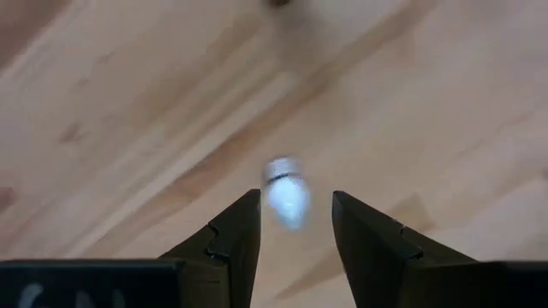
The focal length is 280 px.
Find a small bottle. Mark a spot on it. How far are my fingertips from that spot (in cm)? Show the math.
Where the fingertips would meet: pixel (301, 204), depth ≈ 11.0 cm
Small bottle: pixel (288, 192), depth ≈ 12.1 cm
Forward = object depth − fingertip depth = 12.1 − 11.0 = 1.1 cm
Right of the fingertips ≈ -0.5 cm
Down from the fingertips ≈ -0.3 cm
Distance = √(forward² + right² + down²) = √(1.1² + (-0.5)² + (-0.3)²) = 1.2 cm
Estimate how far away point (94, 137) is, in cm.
13.9
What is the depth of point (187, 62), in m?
0.129
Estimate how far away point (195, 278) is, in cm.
4.5
